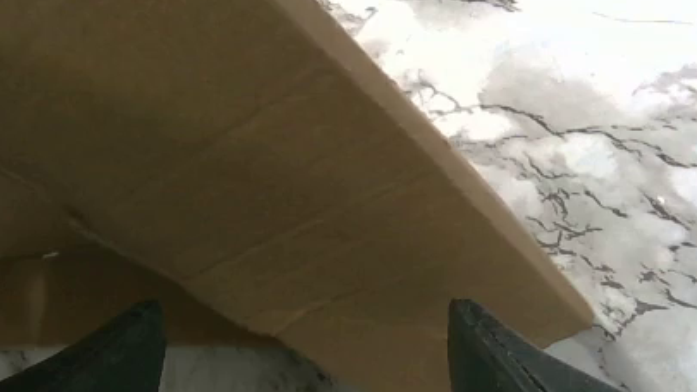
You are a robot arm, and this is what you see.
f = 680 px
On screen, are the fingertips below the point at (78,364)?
no

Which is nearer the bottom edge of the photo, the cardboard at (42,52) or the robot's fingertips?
the robot's fingertips

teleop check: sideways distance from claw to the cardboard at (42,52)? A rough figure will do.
4 cm to the left

